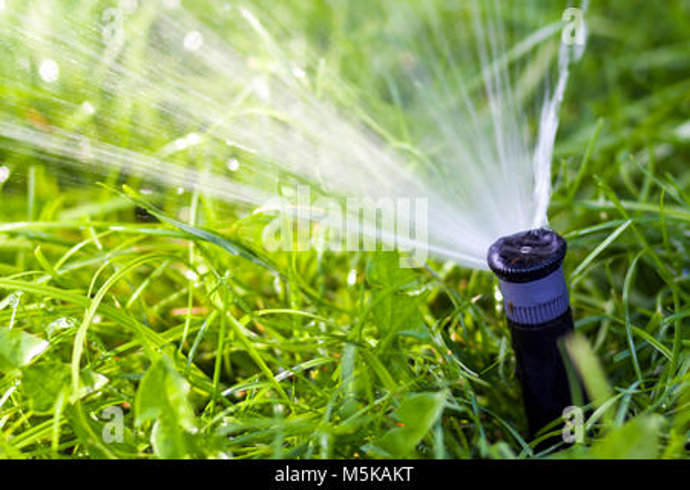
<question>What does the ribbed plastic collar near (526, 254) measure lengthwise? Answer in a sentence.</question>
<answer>In the real world, the longest dimension of the ribbed plastic collar near (526, 254) is about 21 millimetres.</answer>
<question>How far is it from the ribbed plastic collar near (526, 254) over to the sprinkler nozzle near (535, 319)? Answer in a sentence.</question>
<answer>The ribbed plastic collar near (526, 254) and the sprinkler nozzle near (535, 319) sit about 18 millimetres from each other.</answer>
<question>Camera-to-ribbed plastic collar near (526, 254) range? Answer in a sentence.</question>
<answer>The distance from the camera to the ribbed plastic collar near (526, 254) is 259 millimetres.</answer>
